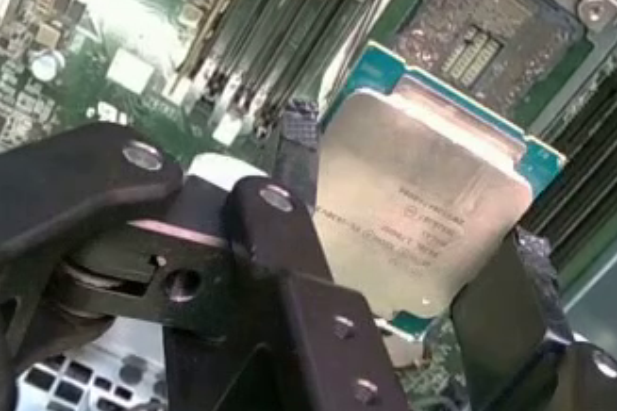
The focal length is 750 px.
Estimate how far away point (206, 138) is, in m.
0.270
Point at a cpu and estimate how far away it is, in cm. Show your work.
Location: (421, 200)
Edges: (317, 143), (491, 252)
Span in the image = √((491 − 317)² + (252 − 143)²) = 205 px
True span ≈ 4.1 cm
Depth = focal length × true span ÷ span in the image = 750 × 4.1 ÷ 205 = 15.0 cm
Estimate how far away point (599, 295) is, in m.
0.284
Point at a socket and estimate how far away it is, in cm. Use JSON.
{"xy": [499, 12], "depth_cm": 24.3}
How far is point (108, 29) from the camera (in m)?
0.250
